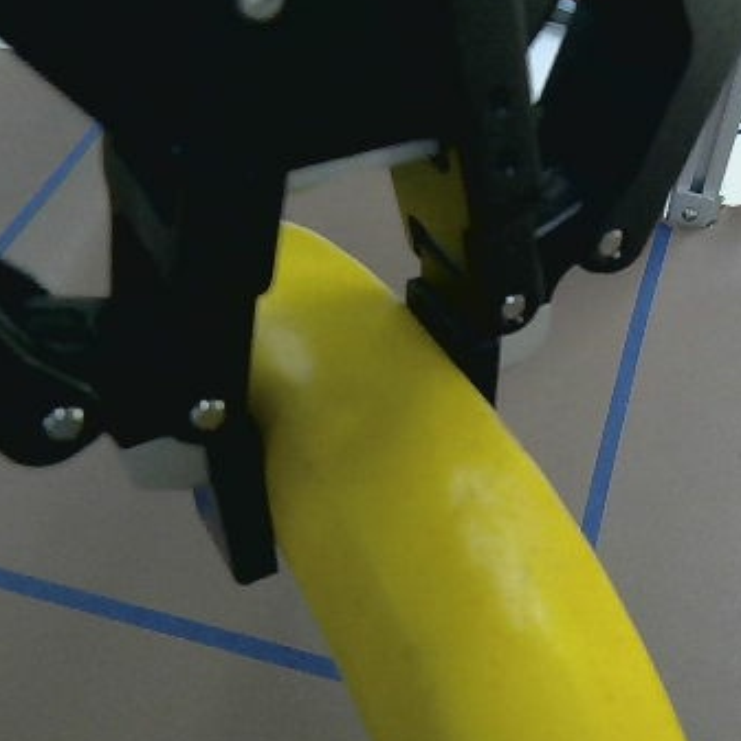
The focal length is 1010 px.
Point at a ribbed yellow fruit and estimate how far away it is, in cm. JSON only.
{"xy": [498, 669], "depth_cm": 13.9}
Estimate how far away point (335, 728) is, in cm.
46.6
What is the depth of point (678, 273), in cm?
65.9
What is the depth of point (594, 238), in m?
0.178
